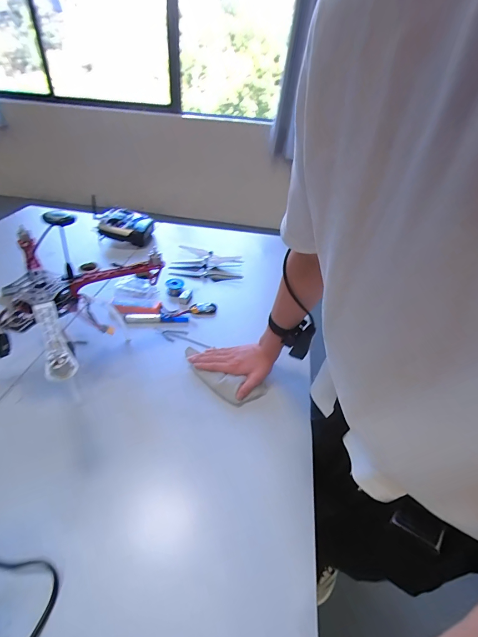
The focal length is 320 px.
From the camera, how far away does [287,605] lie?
401mm

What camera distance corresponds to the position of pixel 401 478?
1.058 feet

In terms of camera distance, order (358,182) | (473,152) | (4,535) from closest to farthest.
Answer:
(473,152), (358,182), (4,535)

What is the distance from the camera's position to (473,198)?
186mm

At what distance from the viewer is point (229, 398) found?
0.616 meters

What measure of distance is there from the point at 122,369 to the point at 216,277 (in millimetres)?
441

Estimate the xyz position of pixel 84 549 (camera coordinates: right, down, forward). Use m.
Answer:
(-0.218, 0.325, 0.418)

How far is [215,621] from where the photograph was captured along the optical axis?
15.48 inches

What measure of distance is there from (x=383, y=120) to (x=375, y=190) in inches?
1.61

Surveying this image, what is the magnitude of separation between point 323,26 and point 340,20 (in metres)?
0.011

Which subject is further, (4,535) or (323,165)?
(4,535)

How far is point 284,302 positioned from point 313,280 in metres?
0.069

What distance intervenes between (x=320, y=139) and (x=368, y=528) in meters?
0.801

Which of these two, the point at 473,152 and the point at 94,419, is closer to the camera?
the point at 473,152

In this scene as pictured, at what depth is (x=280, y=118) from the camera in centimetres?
224.3

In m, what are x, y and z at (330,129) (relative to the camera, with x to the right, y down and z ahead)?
(0.064, -0.134, 0.238)

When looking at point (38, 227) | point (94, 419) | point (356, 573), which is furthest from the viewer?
point (38, 227)

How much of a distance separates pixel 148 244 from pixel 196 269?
0.256 meters

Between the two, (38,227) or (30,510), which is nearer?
(30,510)

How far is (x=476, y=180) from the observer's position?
0.182 metres

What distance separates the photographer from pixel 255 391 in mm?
646

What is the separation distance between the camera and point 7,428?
20.13 inches

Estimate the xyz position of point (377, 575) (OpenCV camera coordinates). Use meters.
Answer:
(0.288, 0.536, 0.644)
